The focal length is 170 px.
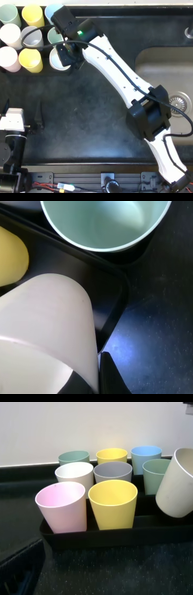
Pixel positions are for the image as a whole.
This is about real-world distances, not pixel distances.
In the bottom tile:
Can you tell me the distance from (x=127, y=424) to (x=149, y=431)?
5.8 centimetres

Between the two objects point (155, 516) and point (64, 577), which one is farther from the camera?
point (155, 516)

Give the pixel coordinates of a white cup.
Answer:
[73,474]

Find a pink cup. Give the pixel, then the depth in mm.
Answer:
[61,506], 242 mm

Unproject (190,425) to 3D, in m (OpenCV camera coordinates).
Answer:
(0.240, -0.187, 0.418)

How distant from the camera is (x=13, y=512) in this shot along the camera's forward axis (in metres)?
0.413

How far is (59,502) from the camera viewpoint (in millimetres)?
296

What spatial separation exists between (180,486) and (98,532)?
131 millimetres

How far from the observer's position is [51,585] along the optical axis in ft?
0.803

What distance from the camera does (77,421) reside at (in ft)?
1.484

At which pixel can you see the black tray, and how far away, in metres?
(127, 538), 0.264 metres

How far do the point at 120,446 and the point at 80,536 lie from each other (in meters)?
0.298

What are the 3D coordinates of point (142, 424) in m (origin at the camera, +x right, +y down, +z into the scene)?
(0.118, -0.187, 0.429)

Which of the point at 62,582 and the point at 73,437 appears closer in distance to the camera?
the point at 62,582

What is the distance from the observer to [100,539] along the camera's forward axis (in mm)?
270

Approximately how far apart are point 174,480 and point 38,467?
16.02 inches

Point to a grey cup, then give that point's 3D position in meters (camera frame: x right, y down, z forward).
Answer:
[112,472], at (0.035, -0.055, 0.358)

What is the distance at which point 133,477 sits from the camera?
38.5 centimetres

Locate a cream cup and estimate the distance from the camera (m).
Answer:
(185, 482), 0.202 m

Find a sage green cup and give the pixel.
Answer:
(73, 456)

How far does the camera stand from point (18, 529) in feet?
1.180

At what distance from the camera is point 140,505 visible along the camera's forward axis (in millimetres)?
323

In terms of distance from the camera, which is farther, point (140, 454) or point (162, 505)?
point (140, 454)
